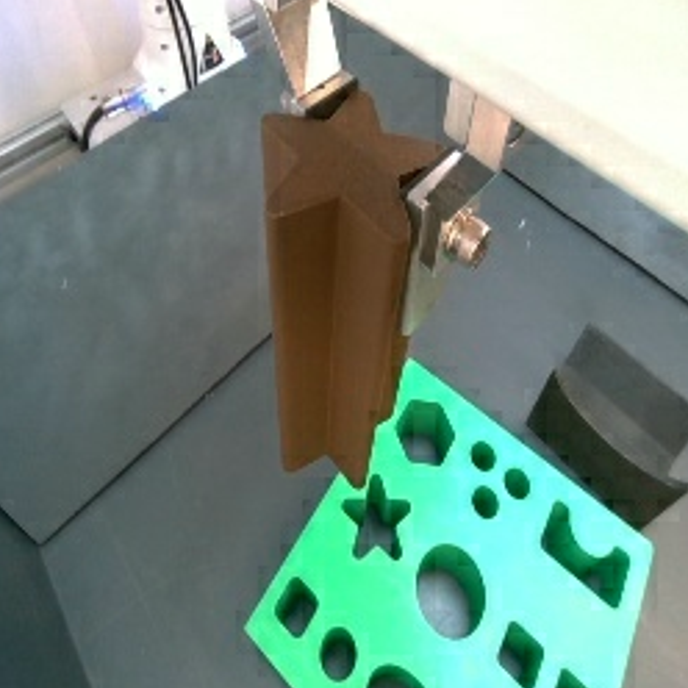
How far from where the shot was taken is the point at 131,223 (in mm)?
405

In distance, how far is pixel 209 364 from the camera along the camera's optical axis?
0.458 metres

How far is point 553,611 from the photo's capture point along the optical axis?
1.055 feet

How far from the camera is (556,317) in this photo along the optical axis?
0.509 meters

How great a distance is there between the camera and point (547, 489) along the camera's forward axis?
0.365 metres

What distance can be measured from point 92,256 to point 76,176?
0.176ft

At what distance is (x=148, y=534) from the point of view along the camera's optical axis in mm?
395

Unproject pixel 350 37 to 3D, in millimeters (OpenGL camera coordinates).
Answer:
(10, 335, -630)

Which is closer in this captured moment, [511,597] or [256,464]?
[511,597]

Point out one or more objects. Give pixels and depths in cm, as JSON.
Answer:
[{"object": "green block", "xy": [461, 559], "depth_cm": 35.2}]

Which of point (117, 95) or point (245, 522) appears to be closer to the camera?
point (245, 522)

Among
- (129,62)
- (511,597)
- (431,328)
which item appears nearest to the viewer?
(511,597)

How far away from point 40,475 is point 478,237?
16.56 inches

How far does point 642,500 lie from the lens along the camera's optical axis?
0.376 meters

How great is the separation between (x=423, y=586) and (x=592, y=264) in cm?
37.8

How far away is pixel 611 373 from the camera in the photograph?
45.0 cm

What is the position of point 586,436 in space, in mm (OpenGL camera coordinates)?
(220, -63, -393)

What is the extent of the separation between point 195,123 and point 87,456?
0.262 metres
